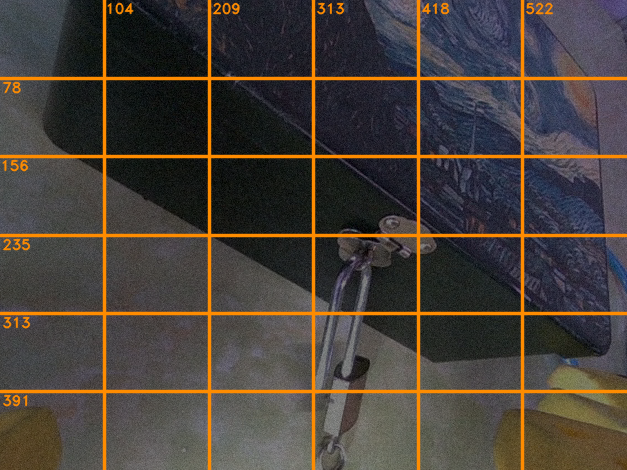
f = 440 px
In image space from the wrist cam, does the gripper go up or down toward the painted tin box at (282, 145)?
up
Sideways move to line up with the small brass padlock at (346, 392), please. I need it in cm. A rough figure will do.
3 cm to the right
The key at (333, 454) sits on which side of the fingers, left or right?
right
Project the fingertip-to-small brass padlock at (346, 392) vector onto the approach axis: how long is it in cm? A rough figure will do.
7 cm
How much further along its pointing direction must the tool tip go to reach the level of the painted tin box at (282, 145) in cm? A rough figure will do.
6 cm
